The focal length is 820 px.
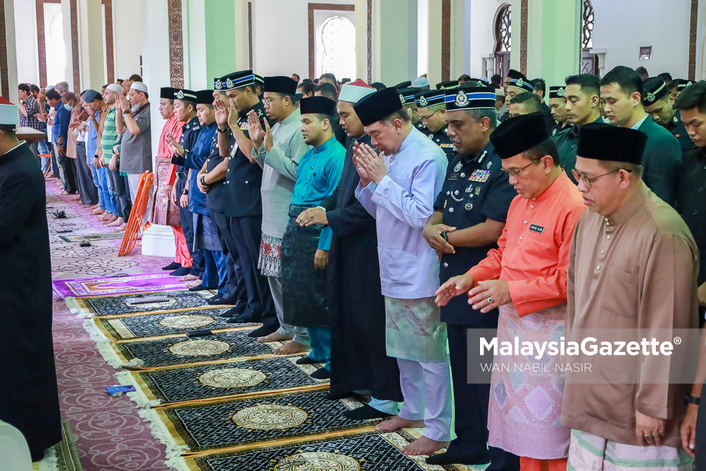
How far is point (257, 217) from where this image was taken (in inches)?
199

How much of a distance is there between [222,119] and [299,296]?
136 centimetres

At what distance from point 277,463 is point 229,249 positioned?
237cm

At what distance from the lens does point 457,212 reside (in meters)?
2.92

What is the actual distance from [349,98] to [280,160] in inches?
26.3

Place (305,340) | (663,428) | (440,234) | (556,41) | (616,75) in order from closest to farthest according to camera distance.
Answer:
1. (663,428)
2. (440,234)
3. (616,75)
4. (305,340)
5. (556,41)

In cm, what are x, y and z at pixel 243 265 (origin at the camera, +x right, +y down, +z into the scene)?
(-70, 19, 523)

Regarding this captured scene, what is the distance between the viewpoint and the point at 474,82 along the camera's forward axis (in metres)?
3.08

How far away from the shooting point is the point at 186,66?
7250 mm

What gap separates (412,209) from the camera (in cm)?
307

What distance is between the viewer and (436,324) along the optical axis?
127 inches

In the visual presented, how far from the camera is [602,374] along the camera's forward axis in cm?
212

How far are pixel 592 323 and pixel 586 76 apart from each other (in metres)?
2.58

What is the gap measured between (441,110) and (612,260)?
1945 mm

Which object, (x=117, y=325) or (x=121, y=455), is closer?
(x=121, y=455)

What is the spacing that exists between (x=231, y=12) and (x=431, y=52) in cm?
500

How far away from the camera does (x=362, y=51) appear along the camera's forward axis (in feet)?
34.6

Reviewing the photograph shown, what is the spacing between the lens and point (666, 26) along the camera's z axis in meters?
12.3

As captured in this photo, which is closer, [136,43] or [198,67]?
[198,67]

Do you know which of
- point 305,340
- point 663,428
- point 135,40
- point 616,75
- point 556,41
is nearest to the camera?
point 663,428

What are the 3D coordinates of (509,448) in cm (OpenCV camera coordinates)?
(48, 65, 251)

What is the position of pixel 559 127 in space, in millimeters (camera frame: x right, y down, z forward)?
(1277, -667, 5070)

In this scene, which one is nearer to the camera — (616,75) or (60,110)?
(616,75)
